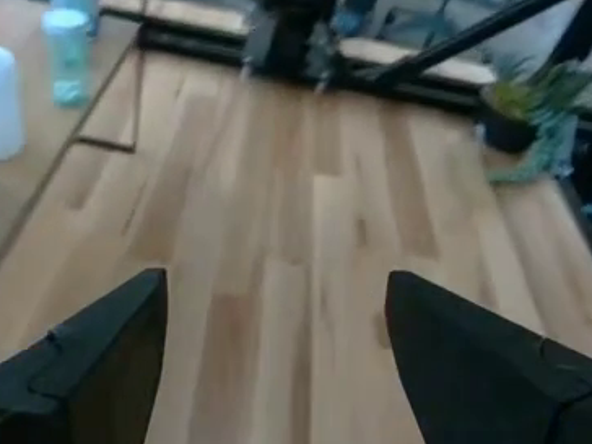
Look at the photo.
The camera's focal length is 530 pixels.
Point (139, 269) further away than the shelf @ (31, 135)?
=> yep
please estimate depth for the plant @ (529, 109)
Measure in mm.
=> 679 mm
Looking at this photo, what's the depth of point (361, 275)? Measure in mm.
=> 506 mm
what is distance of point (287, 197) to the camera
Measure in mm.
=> 559 mm
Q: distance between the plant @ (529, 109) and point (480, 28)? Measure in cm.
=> 11.9 cm
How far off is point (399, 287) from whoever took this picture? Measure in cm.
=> 10.5 cm
